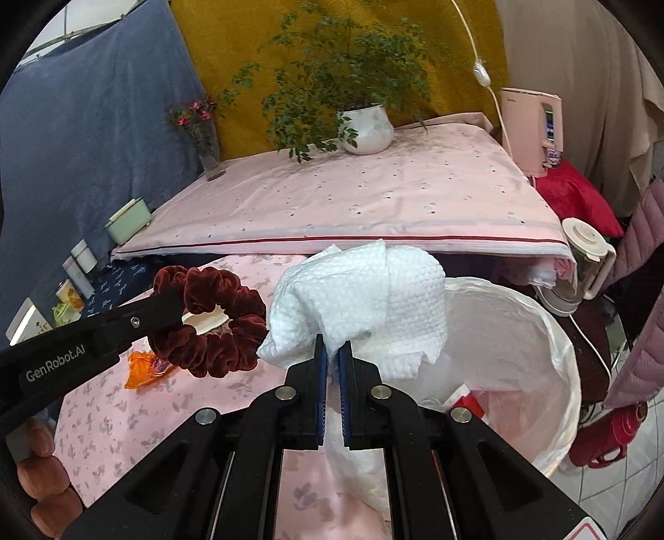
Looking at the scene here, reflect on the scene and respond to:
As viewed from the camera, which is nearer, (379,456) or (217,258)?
(379,456)

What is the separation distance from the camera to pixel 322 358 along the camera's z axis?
0.315 feet

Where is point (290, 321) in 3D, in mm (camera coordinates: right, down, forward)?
(-20, 19, 116)

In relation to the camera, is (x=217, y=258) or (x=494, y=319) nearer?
(x=494, y=319)

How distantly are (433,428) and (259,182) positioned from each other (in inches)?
30.10

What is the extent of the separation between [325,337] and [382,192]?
0.404 m

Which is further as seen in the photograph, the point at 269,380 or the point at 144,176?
the point at 144,176

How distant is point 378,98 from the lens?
458mm

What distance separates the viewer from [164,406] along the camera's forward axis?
0.255m

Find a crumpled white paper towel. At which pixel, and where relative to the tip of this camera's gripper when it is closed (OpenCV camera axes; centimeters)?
(365, 308), offset (1.3, -2.4, -1.6)

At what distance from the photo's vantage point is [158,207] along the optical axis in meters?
0.988

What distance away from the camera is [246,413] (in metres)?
0.066

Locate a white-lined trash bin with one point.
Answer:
(556, 353)

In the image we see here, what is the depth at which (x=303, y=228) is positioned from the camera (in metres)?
0.410

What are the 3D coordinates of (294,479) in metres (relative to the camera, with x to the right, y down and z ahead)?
(-0.034, 0.174, 0.172)

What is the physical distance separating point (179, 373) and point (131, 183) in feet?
3.364

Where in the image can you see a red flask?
(606, 436)

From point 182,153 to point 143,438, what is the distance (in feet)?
4.073

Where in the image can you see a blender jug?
(581, 266)

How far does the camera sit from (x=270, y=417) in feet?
0.213

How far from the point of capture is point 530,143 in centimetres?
44.9
